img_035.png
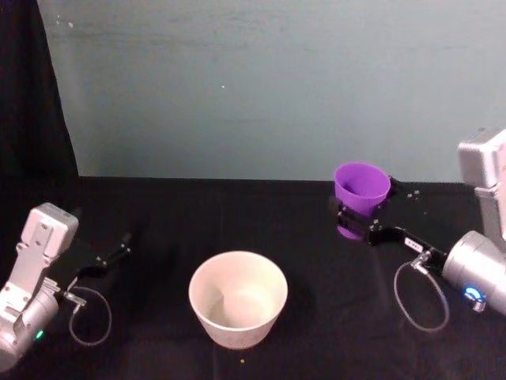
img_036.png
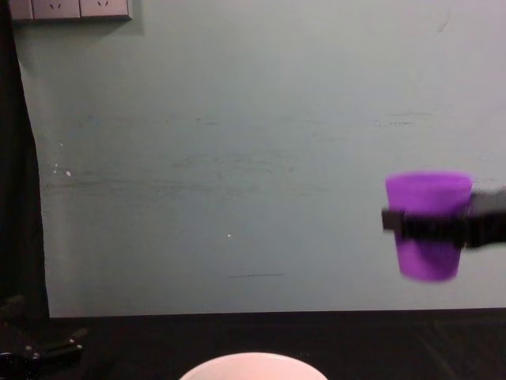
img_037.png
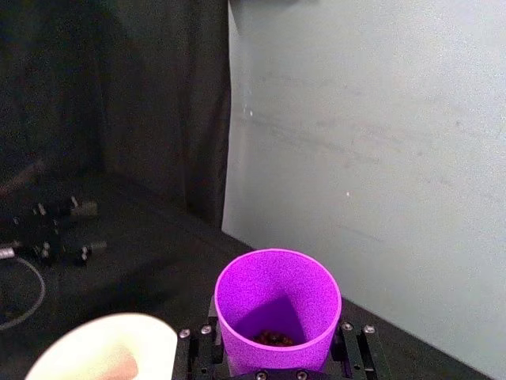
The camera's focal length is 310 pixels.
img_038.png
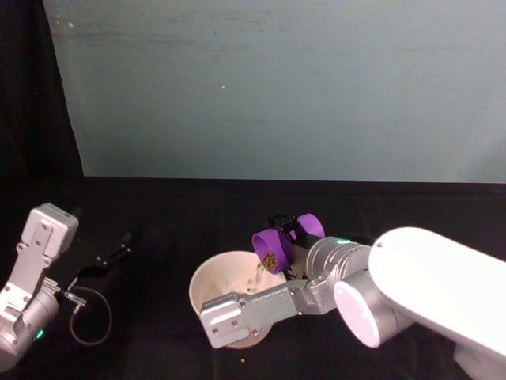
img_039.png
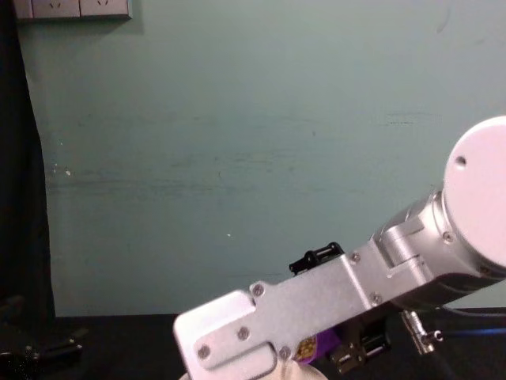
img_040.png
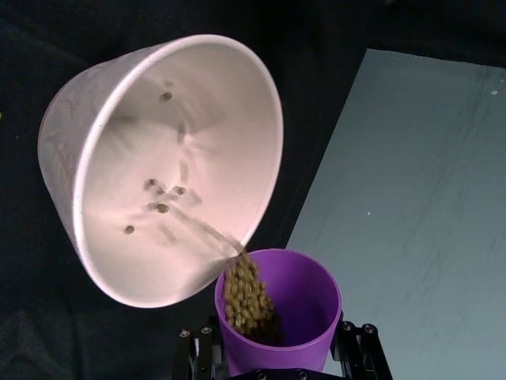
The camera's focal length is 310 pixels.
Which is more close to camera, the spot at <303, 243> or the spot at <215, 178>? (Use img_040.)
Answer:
The spot at <215, 178>, it seems.
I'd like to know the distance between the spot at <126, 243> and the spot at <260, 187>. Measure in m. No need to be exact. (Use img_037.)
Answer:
Somewhere around 0.45 m.
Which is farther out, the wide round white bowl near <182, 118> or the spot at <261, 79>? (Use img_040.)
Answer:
The wide round white bowl near <182, 118>, by depth.
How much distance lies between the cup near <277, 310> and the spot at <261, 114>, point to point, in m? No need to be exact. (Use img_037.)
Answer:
My estimate is 0.75 m.
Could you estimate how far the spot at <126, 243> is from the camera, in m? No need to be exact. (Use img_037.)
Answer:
Around 0.58 m.
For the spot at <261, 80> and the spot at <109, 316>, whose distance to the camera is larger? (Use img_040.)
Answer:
Farther: the spot at <109, 316>
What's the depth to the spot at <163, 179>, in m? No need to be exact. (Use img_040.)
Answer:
Somewhere near 0.22 m.
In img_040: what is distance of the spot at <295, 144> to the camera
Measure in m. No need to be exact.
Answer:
The depth is 0.38 m.
